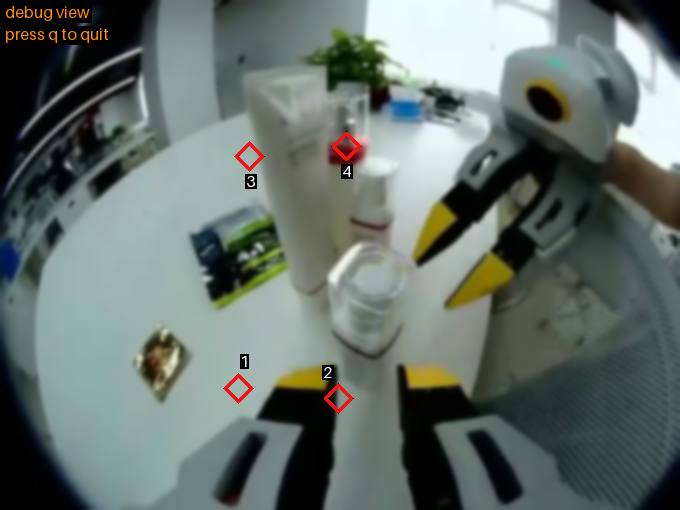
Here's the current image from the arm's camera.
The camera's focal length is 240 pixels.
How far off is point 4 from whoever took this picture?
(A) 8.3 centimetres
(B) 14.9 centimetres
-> B
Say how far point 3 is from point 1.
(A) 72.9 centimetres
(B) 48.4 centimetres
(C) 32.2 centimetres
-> B
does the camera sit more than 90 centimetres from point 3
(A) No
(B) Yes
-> A
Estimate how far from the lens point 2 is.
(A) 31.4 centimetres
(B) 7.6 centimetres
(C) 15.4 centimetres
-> C
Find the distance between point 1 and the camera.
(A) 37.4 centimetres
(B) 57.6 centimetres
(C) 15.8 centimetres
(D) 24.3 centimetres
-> C
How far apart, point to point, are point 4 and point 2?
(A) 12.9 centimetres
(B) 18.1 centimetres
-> B
